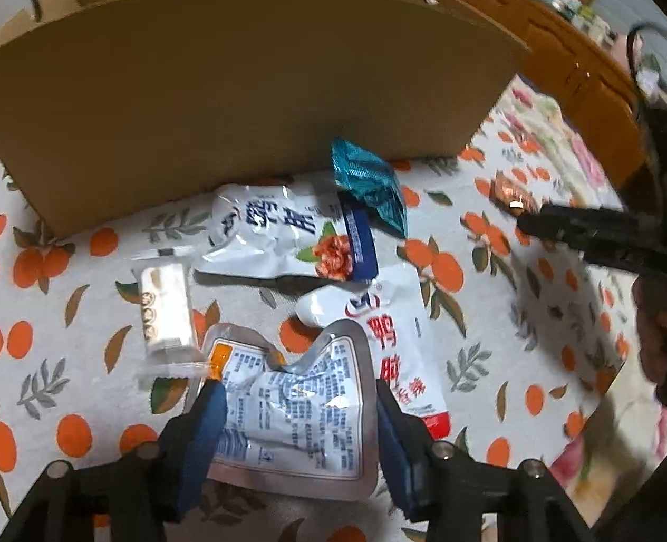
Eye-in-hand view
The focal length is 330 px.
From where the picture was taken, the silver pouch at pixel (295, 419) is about 10.2cm away.
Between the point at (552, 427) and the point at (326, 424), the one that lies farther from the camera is the point at (552, 427).
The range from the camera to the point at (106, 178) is 12.5cm.
